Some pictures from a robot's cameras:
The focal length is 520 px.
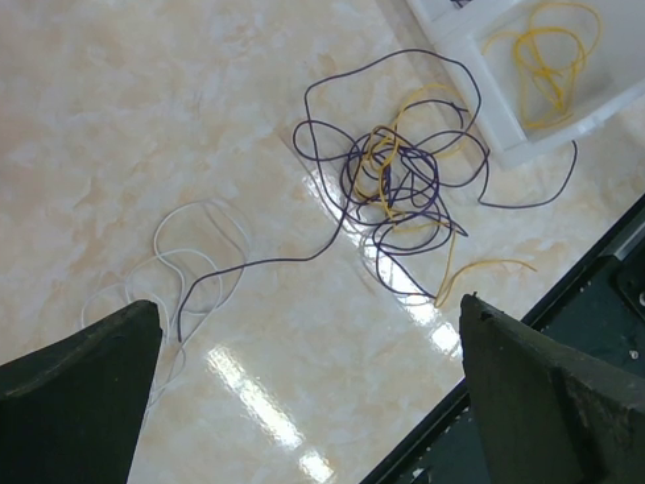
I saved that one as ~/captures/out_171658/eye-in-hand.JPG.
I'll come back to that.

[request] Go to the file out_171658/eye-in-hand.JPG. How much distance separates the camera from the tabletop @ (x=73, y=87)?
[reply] I'd say 376 mm.
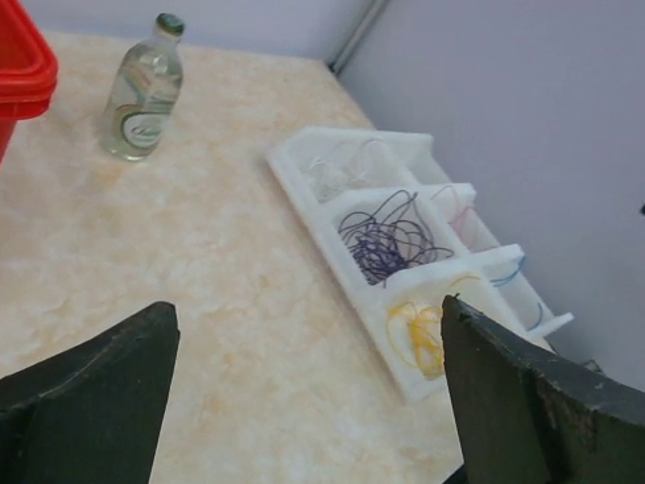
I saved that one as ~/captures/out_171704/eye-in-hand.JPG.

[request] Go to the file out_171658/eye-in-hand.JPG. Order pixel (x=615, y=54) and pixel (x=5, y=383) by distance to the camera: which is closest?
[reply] Pixel (x=5, y=383) is closest.
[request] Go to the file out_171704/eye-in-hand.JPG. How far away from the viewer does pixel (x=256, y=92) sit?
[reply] Approximately 816 mm.
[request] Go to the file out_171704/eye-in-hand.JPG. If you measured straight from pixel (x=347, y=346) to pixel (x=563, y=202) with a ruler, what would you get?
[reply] Roughly 469 mm.
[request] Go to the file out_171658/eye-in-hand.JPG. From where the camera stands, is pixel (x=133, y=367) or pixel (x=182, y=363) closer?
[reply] Pixel (x=133, y=367).
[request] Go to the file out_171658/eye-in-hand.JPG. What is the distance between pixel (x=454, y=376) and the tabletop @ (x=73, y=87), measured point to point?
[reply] Around 380 mm, point to point.
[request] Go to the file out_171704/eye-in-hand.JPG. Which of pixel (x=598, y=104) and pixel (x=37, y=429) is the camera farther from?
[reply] Pixel (x=598, y=104).
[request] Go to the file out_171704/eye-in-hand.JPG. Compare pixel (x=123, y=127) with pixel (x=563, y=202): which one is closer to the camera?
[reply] Pixel (x=123, y=127).
